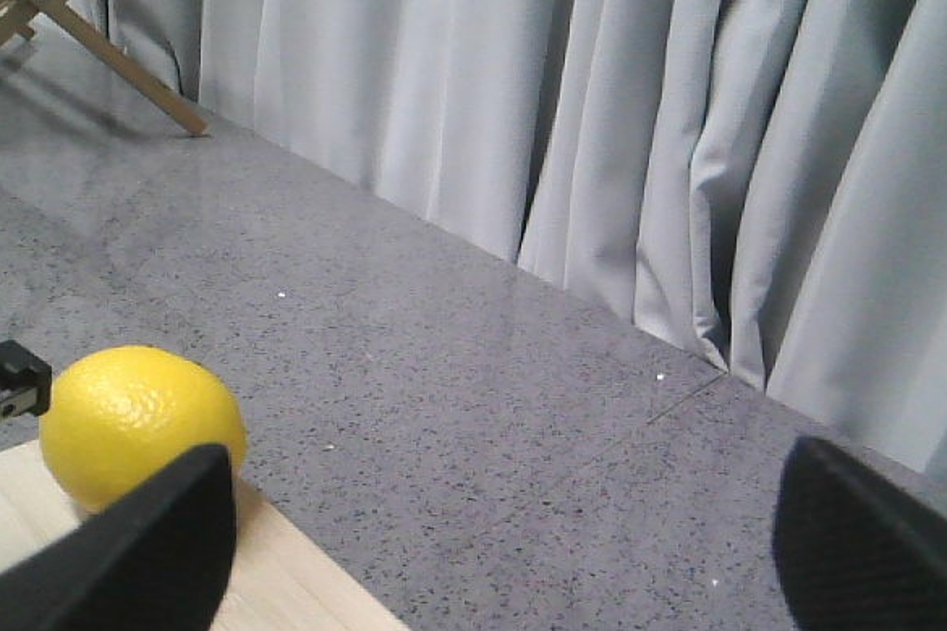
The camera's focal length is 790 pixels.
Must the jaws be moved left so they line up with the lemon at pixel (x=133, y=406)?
yes
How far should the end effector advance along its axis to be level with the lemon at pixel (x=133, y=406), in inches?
Around 6.4 in to go.
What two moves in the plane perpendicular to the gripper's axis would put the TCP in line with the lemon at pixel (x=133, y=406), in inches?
Shift 5.5 in left and 3.0 in down.
